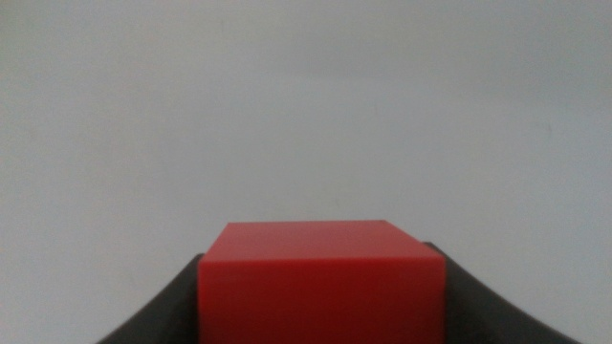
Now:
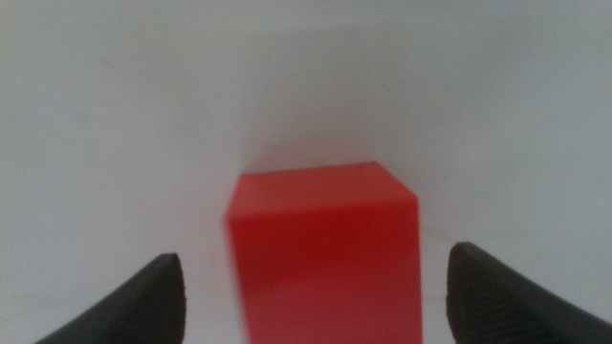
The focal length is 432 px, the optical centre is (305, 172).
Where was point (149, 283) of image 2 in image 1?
on the gripper
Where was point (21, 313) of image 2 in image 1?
out of view
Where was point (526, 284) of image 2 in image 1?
on the gripper
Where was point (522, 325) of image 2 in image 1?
on the gripper
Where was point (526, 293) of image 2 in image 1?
on the gripper
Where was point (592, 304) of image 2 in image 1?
out of view
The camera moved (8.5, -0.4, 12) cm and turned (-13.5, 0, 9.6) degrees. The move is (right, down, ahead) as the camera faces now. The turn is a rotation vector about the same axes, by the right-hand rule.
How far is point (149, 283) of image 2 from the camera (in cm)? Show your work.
Same point in image 1: it moves with the camera, so can't triangulate
Depth ≈ 9.7 cm
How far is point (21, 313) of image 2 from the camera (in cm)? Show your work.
Same point in image 1: out of view, so can't triangulate
Depth ≈ 15.6 cm
